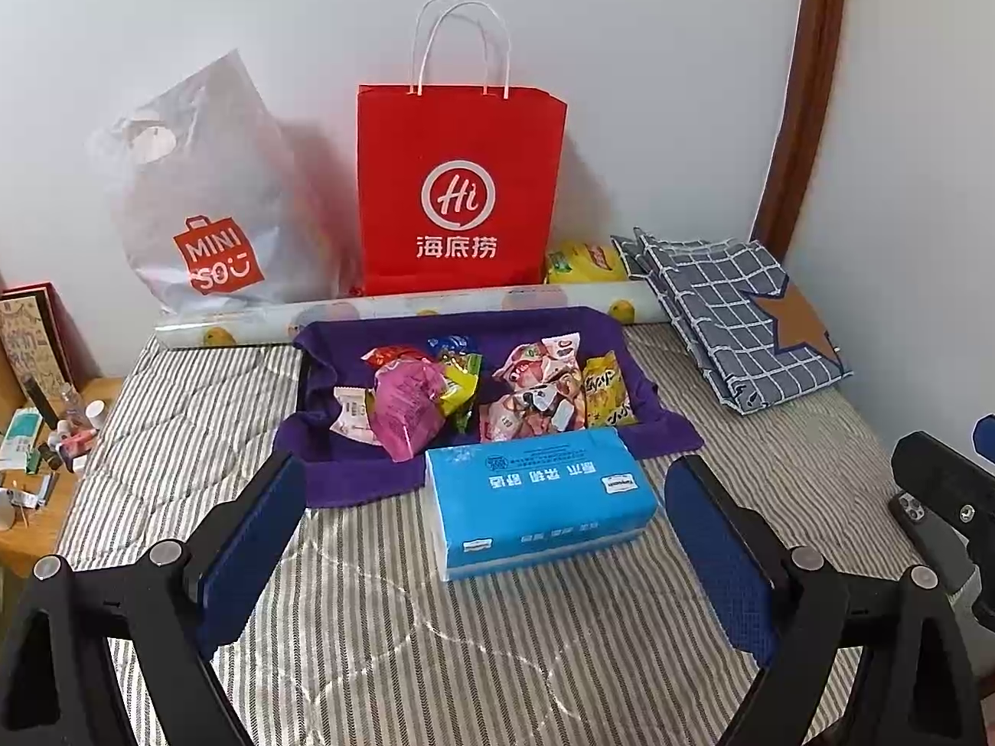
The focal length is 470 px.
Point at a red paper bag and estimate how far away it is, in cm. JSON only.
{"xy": [458, 167], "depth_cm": 50.4}
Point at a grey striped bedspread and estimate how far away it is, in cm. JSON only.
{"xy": [590, 678], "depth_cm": 24.3}
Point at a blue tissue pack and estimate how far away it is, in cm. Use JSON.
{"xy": [526, 502], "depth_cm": 30.1}
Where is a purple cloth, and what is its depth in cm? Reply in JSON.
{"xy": [347, 470], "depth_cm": 33.9}
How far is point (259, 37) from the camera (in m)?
0.45
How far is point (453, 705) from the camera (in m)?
0.22
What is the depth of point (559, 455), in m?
0.34
